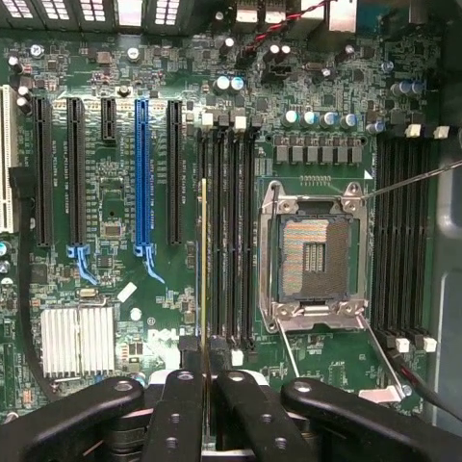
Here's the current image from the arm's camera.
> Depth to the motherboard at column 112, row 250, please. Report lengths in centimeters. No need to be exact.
Approximately 24 centimeters
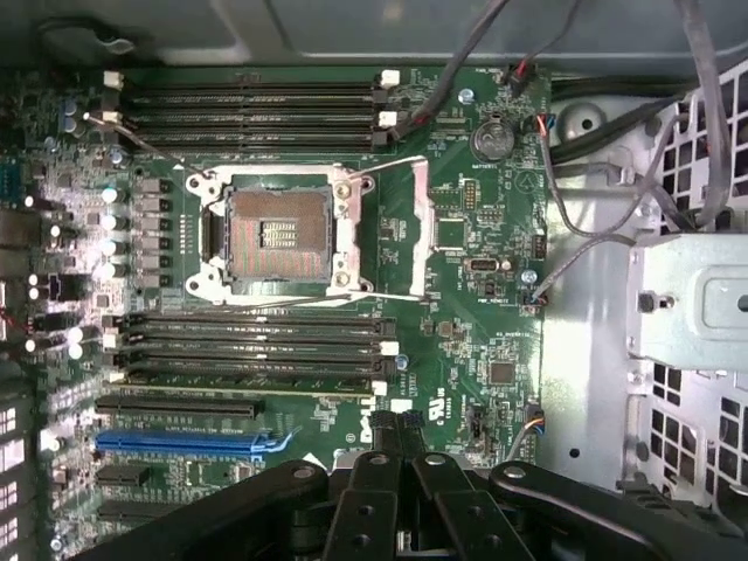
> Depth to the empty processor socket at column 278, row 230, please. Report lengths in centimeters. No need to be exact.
Approximately 25 centimeters
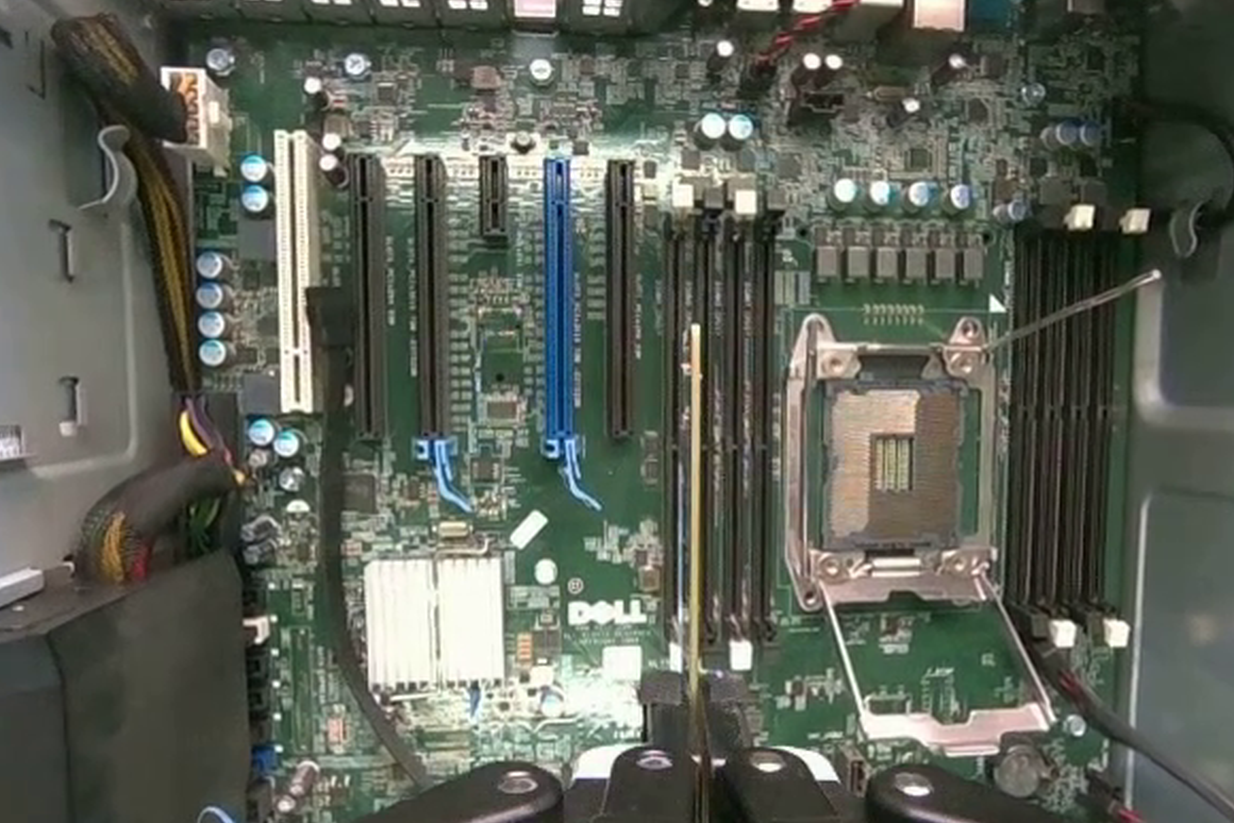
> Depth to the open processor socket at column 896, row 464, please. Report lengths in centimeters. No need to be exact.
Approximately 29 centimeters
